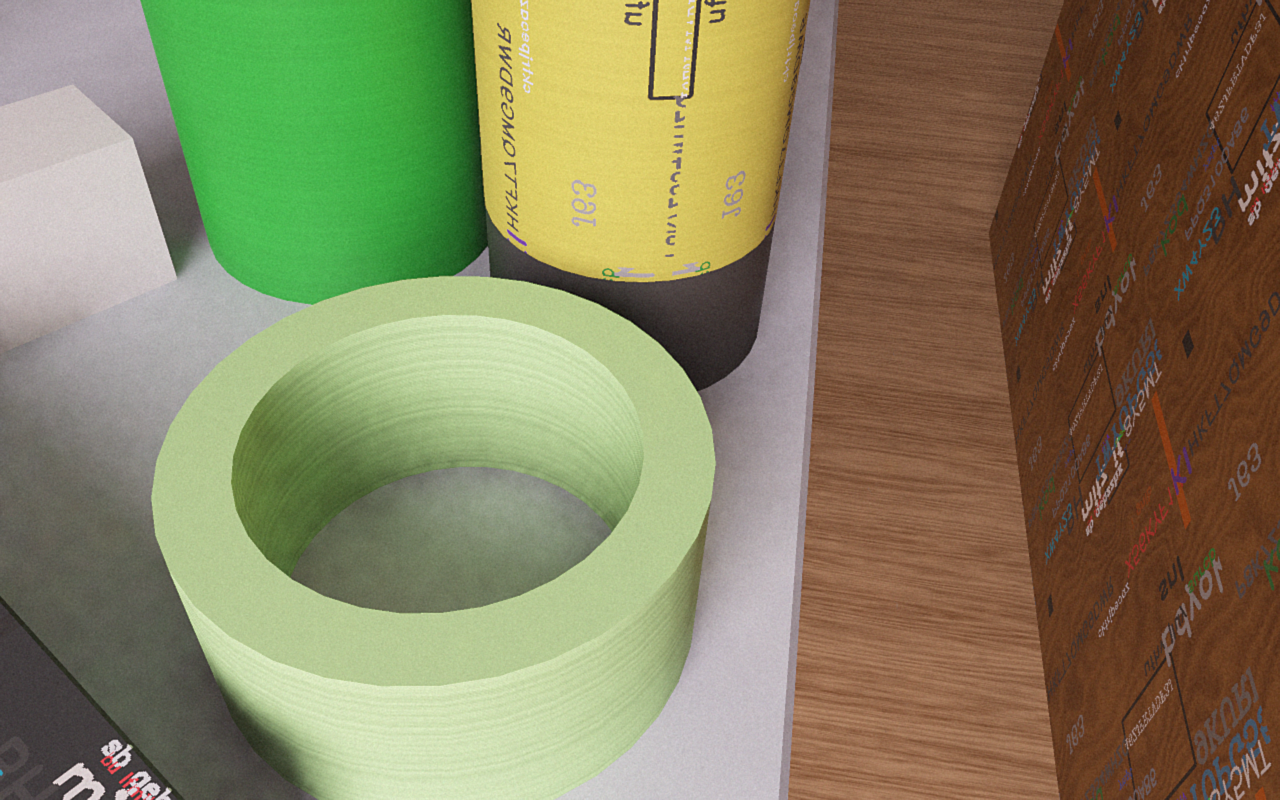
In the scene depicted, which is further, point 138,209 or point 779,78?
point 138,209

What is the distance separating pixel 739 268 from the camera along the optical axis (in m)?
0.266

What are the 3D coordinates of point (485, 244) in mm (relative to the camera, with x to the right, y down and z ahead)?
(-47, -47, 327)

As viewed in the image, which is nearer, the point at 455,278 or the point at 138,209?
the point at 455,278

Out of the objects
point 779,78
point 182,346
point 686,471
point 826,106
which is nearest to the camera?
point 686,471

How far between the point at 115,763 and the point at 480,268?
0.606 feet

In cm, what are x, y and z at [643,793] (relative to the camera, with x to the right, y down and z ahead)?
(0.1, 7.5, 20.7)

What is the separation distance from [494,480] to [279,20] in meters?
0.117

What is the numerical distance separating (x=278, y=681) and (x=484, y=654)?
0.034m

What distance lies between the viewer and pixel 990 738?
88.6 centimetres

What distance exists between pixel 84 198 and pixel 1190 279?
697mm

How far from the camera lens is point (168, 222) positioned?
0.330 metres

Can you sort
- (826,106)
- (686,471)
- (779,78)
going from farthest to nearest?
(826,106) → (779,78) → (686,471)

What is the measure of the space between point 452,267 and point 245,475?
12.2cm

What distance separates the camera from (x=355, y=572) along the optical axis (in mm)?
240

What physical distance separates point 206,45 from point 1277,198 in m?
0.608

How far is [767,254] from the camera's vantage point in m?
0.280

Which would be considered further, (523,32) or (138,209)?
(138,209)

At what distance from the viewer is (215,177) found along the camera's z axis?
28.6 cm

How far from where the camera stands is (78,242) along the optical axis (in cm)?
28.4

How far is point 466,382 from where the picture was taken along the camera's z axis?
245 mm

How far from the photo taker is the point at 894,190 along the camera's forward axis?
1466mm

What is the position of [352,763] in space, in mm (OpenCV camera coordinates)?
(-49, 62, 186)
